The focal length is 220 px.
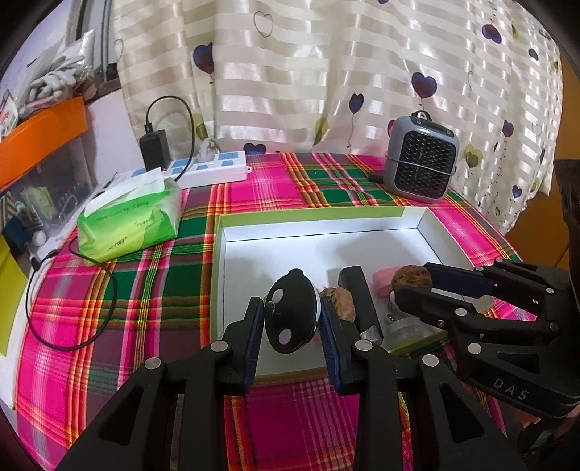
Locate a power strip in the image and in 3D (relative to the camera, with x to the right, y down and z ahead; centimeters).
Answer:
[214,169], at (-11.6, -11.8, 31.4)

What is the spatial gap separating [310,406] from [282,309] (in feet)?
0.243

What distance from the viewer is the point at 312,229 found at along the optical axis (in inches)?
9.16

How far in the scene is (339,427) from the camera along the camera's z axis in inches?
4.23

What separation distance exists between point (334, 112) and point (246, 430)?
1.540ft

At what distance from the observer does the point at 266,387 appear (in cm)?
12.8

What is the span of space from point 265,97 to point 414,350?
422 millimetres

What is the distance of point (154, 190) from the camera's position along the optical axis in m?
0.218

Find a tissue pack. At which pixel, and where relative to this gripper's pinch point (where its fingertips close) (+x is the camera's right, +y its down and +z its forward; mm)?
(131,221), offset (-176, -62, 71)

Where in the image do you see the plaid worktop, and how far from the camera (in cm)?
(145, 290), 17.7 cm

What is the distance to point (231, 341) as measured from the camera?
8.4cm

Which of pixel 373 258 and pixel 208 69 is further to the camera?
pixel 208 69

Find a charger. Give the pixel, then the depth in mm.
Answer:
(156, 147), 280 mm

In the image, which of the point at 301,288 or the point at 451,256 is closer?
the point at 301,288

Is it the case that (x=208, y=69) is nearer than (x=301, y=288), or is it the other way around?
(x=301, y=288)

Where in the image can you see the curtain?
[326,73]

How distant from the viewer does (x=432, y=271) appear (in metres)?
0.140

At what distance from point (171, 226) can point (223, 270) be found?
8.0cm

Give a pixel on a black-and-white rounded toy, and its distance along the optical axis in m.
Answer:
(292, 315), 0.111 m

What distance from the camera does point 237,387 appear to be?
0.065 meters

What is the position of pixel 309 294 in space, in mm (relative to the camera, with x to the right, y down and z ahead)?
(10, 24, 111)

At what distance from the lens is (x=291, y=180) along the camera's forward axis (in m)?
0.341

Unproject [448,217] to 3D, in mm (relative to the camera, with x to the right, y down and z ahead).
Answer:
(262, -46, 299)
